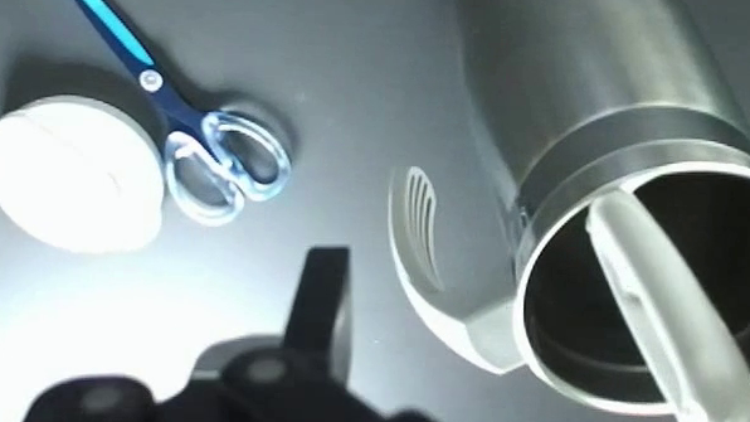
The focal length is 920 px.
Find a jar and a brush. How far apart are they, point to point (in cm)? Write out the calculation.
Jar: at (603, 51), depth ≈ 28.6 cm
Brush: at (676, 320), depth ≈ 18.0 cm
Offset in the image plane ≈ 6.8 cm
Depth offset = 28.6 - 18.0 = 10.6 cm
Total distance = sqrt(offset in the image plane^2 + depth offset^2) = sqrt(6.8^2 + 10.6^2) = 12.6 cm
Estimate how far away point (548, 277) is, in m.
0.27
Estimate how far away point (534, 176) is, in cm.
26.1
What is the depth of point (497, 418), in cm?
59.3
